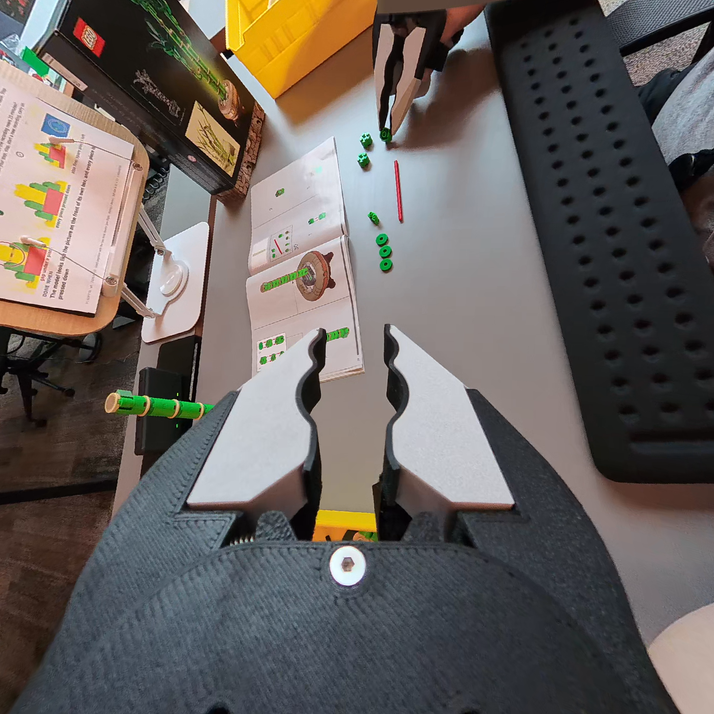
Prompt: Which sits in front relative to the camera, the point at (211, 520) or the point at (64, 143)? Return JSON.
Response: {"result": "point at (211, 520)"}

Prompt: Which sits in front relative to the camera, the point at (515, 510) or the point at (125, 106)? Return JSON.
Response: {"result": "point at (515, 510)"}

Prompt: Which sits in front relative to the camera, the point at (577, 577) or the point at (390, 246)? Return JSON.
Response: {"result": "point at (577, 577)"}

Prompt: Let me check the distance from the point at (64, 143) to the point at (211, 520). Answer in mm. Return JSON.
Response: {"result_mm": 595}

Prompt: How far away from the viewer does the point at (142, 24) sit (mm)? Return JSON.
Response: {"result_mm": 393}

